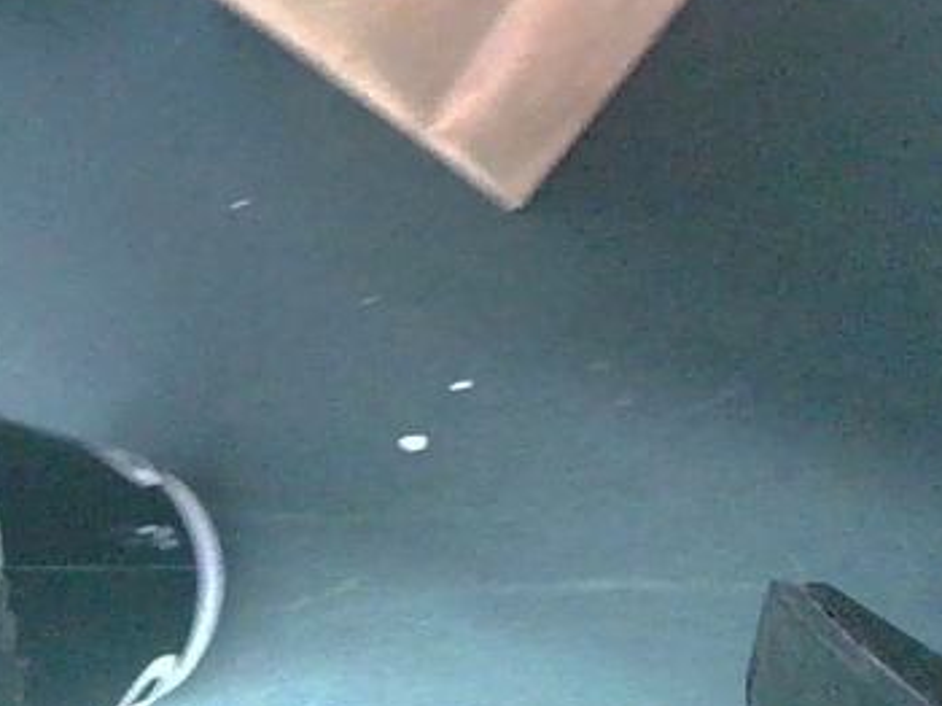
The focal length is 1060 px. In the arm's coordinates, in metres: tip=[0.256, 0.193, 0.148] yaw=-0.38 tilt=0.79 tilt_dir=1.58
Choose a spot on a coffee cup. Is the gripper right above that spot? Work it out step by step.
Coffee cup: at (60, 551)
Where the gripper would land: (623, 595)
Gap right in the image: about -0.090 m
Gap up in the image: about 0.008 m
Image right, in the arm's axes = (cos(yaw), sin(yaw)) = (cos(-0.38), sin(-0.38)) = (0.929, -0.371)
Image up, in the arm's axes = (-sin(yaw), cos(yaw)) = (0.371, 0.929)
Move = gap right * image right + gap up * image up = -0.090 * (0.929, -0.371) + 0.008 * (0.371, 0.929) = (-0.081, 0.041) m
New position = tip + move = (0.256, 0.193) + (-0.081, 0.041) = (0.175, 0.234) m
Length of the move = sqrt((-0.081)^2 + 0.041^2) = 0.091 m
Lined up (within 0.02 m)? 0.091 >= 0.02, so no
